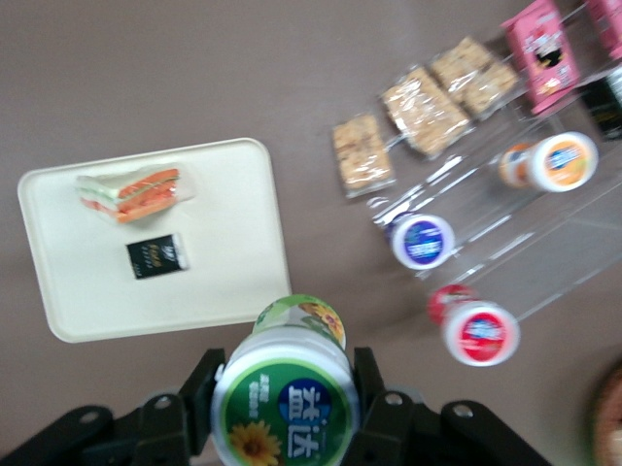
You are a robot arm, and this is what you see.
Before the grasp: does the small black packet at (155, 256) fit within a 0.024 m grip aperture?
No.
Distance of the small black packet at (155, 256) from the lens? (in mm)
534 mm.
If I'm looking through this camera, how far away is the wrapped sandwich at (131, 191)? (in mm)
470 mm.
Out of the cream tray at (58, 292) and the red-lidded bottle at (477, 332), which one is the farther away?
The cream tray.
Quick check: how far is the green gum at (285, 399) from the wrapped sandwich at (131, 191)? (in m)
0.422 m.
